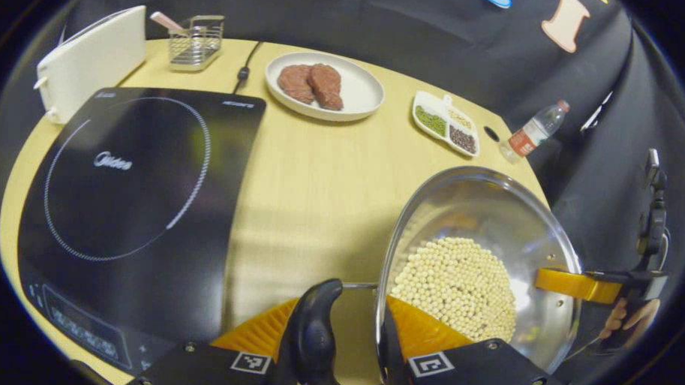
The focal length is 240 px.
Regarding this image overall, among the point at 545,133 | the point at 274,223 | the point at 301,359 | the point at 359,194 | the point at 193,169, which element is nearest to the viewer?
the point at 301,359

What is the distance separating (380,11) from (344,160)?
0.362m

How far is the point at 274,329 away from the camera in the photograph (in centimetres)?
9.7

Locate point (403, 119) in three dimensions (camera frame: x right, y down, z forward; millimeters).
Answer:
(101, -136, 370)

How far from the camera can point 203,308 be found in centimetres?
12.5

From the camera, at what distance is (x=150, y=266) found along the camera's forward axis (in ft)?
0.412

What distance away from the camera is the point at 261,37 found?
14.74 inches

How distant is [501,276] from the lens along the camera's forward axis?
0.222 meters

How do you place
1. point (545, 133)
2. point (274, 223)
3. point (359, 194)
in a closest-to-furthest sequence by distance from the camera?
point (274, 223) → point (359, 194) → point (545, 133)

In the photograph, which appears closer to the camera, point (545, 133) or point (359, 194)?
point (359, 194)

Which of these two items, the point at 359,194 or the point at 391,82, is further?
the point at 391,82

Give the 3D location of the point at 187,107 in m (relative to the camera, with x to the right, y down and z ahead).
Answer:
(-0.170, -0.104, 0.207)

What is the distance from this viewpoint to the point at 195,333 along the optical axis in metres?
0.110

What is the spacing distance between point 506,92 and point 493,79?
0.242ft

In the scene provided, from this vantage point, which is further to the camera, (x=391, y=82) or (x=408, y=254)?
(x=391, y=82)

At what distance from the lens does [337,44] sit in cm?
40.7

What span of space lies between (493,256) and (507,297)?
0.210 ft

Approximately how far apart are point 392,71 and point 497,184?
38.4cm

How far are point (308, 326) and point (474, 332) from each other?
0.181 metres

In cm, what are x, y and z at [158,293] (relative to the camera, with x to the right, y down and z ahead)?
(-12.9, 8.2, 11.7)

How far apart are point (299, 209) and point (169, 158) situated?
138 mm

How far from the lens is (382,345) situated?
0.088 metres

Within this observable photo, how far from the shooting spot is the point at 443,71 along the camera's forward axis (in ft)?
1.522
